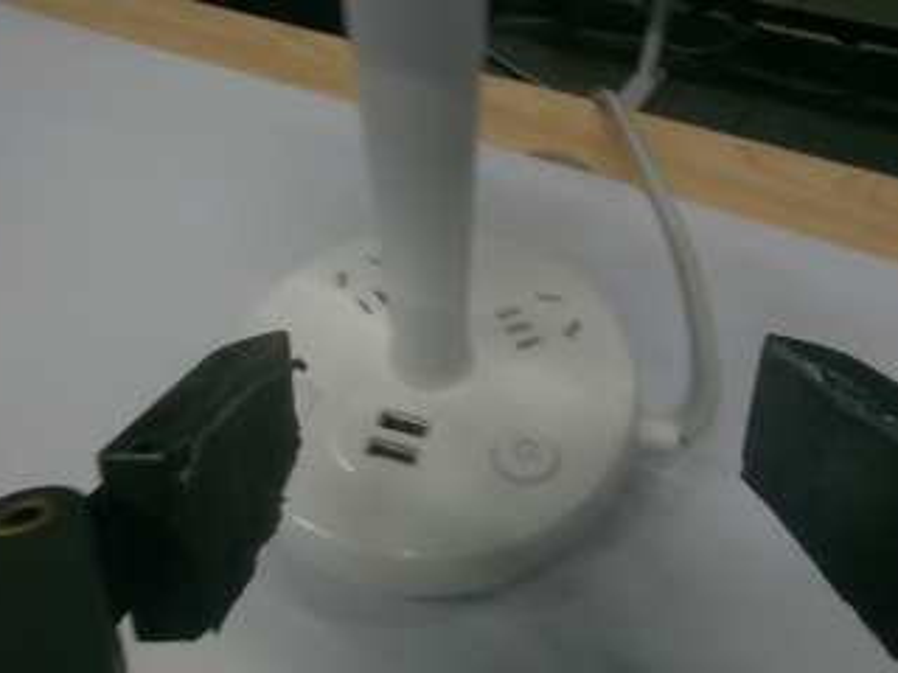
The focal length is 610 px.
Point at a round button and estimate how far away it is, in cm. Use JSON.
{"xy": [523, 447], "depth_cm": 15.5}
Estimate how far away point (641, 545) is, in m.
0.171
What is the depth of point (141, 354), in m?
0.212
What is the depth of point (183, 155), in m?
0.287
